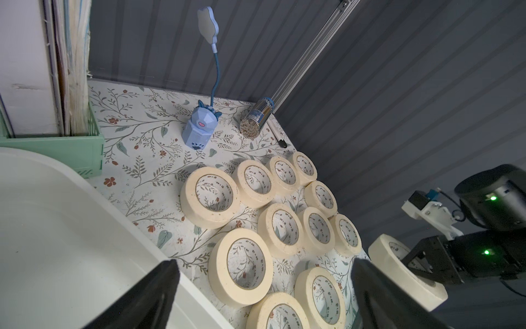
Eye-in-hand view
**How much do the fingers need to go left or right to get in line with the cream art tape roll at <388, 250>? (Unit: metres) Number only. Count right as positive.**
0.233

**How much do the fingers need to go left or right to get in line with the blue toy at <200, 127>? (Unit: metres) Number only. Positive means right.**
-0.139

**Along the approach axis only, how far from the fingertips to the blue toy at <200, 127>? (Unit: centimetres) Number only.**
33.9

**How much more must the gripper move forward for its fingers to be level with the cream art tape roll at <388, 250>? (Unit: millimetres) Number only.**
175

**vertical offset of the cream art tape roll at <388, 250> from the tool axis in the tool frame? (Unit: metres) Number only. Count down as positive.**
0.201

